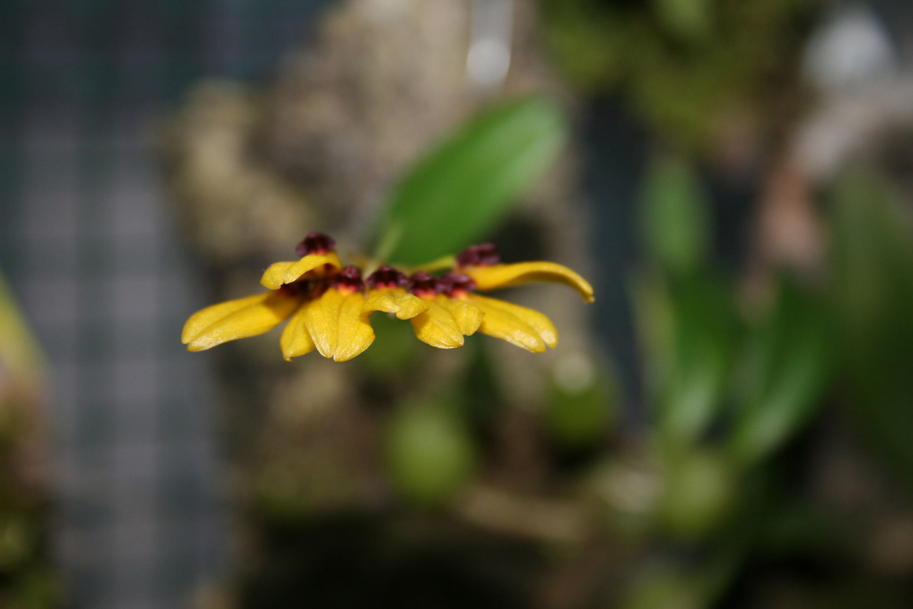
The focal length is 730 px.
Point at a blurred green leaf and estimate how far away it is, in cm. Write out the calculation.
Pixel: (782, 373)
Opposite edges: (753, 461), (808, 293)
Span in pixels = √((808 − 753)² + (461 − 293)²) = 177 px
True span ≈ 2.9 cm
Depth = focal length × true span ÷ span in pixels = 730 × 2.9 ÷ 177 = 12.0 cm
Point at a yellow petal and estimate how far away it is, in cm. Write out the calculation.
Pixel: (528, 275)
Opposite edges: (458, 269), (591, 286)
Span in pixels = √((591 − 458)² + (286 − 269)²) = 134 px
True span ≈ 1.1 cm
Depth = focal length × true span ÷ span in pixels = 730 × 1.1 ÷ 134 = 6.0 cm
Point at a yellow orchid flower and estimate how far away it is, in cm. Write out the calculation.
Pixel: (389, 291)
Opposite edges: (184, 324), (590, 295)
Span in pixels = √((590 − 184)² + (324 − 295)²) = 407 px
True span ≈ 3.4 cm
Depth = focal length × true span ÷ span in pixels = 730 × 3.4 ÷ 407 = 6.1 cm
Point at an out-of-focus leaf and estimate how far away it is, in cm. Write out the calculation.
Pixel: (471, 181)
Opposite edges: (383, 256), (557, 108)
Span in pixels = √((557 − 383)² + (256 − 108)²) = 228 px
True span ≈ 2.8 cm
Depth = focal length × true span ÷ span in pixels = 730 × 2.8 ÷ 228 = 9.0 cm
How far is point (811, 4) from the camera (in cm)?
17.4
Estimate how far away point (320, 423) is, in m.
0.17
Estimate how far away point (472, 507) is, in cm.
16.5
